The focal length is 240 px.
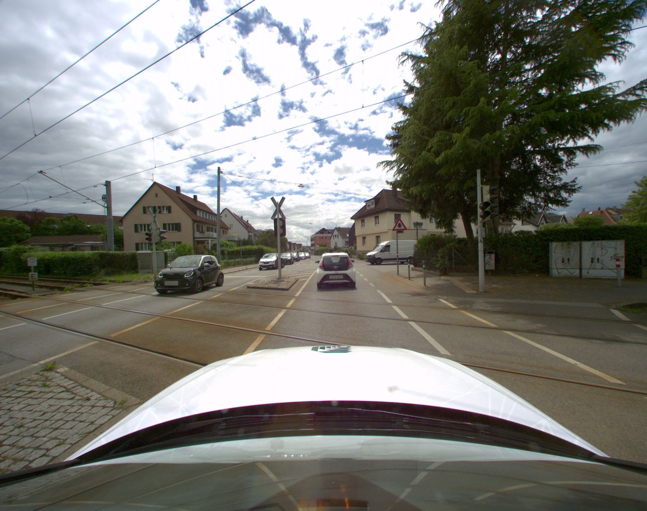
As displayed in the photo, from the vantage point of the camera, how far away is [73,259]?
60.9 ft

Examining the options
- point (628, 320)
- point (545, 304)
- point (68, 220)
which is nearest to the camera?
point (628, 320)

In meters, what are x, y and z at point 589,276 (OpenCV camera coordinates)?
(9.86, 0.85, 9.14)

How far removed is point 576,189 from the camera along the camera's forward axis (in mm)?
10199

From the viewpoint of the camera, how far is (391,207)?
109 ft

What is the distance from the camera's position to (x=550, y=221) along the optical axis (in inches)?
1989

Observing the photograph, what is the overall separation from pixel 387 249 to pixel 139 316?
74.7ft

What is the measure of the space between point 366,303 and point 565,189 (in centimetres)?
1032

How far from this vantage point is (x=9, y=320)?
239 inches

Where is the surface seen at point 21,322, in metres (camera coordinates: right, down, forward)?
(-7.39, 1.64, 5.84)

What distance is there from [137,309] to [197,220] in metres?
36.3

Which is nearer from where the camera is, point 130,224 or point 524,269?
point 524,269

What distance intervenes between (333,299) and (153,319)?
487 cm

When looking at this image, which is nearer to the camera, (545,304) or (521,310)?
(521,310)

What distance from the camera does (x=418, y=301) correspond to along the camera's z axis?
7.27m

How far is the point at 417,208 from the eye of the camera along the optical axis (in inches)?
563

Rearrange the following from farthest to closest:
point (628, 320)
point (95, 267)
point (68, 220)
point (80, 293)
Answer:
1. point (68, 220)
2. point (95, 267)
3. point (80, 293)
4. point (628, 320)

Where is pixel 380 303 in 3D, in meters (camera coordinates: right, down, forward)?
(1.56, 1.45, 7.16)

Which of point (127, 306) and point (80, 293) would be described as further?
point (80, 293)

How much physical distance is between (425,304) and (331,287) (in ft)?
13.8

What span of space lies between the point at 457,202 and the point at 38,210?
69504 mm

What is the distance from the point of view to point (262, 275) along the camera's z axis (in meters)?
17.0

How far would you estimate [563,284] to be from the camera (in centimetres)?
843
